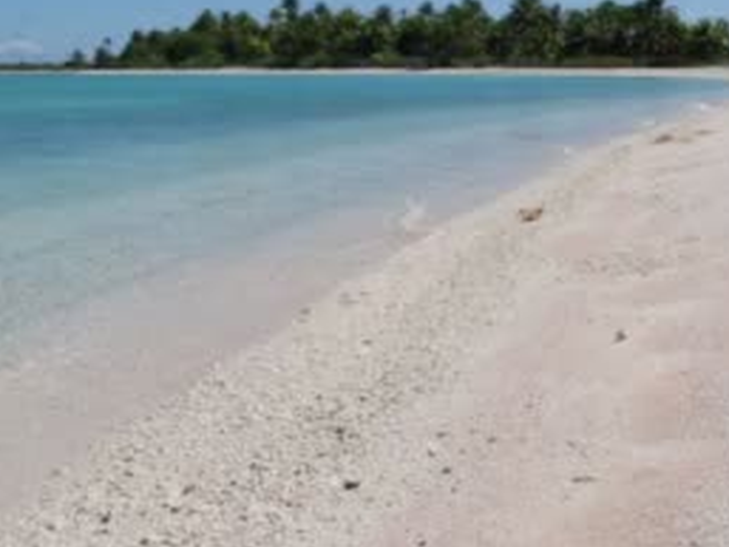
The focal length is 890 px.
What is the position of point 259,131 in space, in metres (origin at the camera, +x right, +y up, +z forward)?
(-2.59, 3.67, 23.67)

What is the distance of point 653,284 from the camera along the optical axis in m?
5.27

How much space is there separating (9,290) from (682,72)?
205 ft

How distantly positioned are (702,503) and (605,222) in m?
5.22

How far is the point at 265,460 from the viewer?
4116mm

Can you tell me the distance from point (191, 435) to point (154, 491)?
0.58 meters

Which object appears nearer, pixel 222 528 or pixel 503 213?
pixel 222 528

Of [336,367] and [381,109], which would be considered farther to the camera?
[381,109]

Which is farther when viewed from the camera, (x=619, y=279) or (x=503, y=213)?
(x=503, y=213)

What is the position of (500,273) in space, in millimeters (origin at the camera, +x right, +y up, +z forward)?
(1020, -3, 6573)

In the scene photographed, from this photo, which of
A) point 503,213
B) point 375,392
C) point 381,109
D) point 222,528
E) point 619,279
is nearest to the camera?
point 222,528

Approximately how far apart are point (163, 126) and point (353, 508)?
25.8 m

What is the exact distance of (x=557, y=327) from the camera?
497 centimetres

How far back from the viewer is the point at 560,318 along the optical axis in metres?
5.13

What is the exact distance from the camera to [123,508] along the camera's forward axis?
3.92m

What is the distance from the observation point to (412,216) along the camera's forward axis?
33.8 ft

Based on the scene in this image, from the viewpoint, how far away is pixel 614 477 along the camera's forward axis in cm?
307

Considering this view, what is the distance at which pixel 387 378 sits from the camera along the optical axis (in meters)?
4.86

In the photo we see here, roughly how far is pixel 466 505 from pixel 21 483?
7.34 feet

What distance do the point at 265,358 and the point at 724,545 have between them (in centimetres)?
352

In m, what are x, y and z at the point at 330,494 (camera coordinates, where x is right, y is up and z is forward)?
(-0.11, -0.85, 3.58)

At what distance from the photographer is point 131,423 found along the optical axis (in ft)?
16.2

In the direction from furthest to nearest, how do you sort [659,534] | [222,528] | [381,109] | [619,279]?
[381,109], [619,279], [222,528], [659,534]
